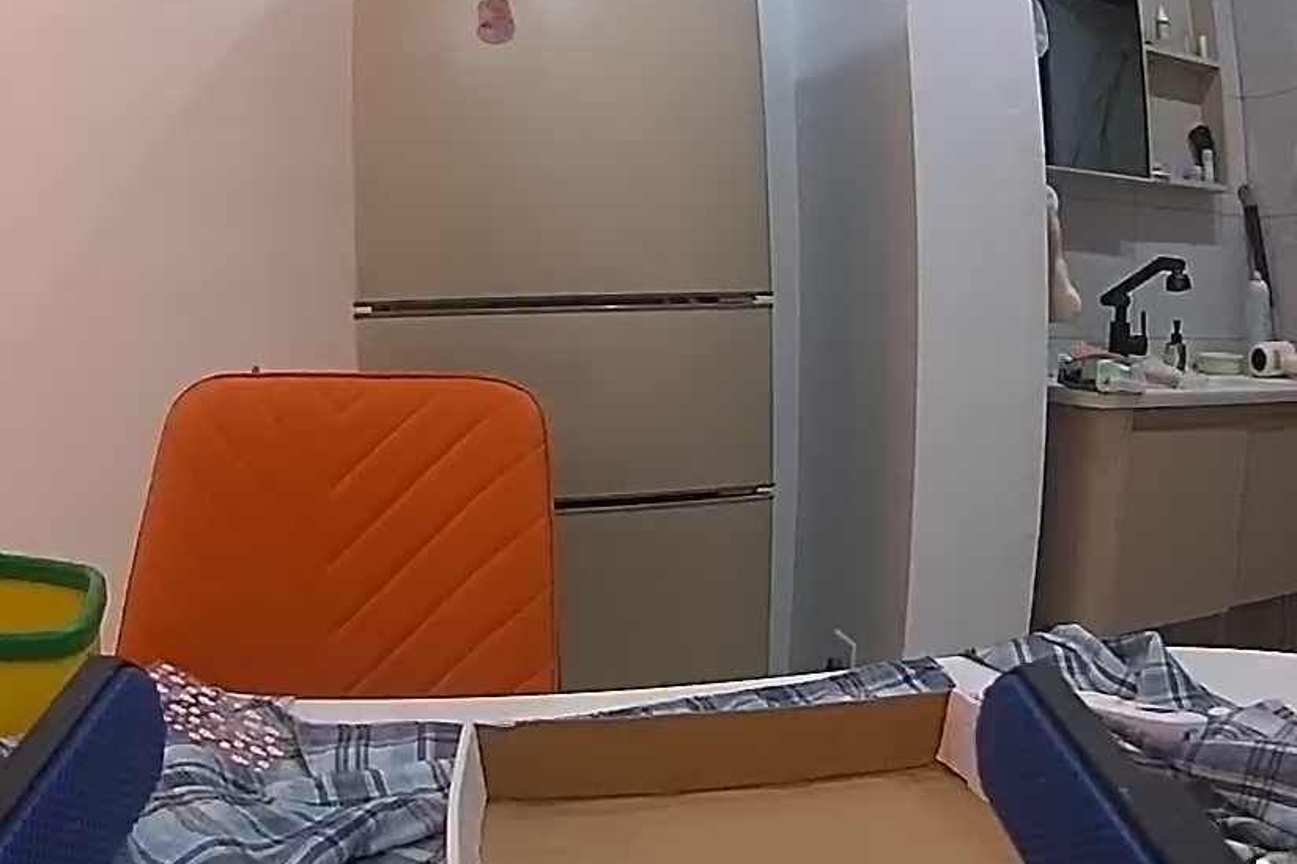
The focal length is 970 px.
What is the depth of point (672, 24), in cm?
116.6
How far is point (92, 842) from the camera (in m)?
0.084
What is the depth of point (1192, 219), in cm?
185.7
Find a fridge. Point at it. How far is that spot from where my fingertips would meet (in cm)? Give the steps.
Where the fingertips would meet: pixel (561, 637), depth ~ 13.1 cm
Fridge: pixel (562, 112), depth ~ 115.3 cm
Ahead = object depth - fingertip depth = 115.3 - 13.1 = 102.2 cm
Right of the fingertips ~ -0.1 cm
Down from the fingertips ~ -36.9 cm
Distance = sqrt(ahead**2 + right**2 + down**2) = sqrt(102.2**2 + (-0.1)**2 + (-36.9)**2) = 108.7 cm
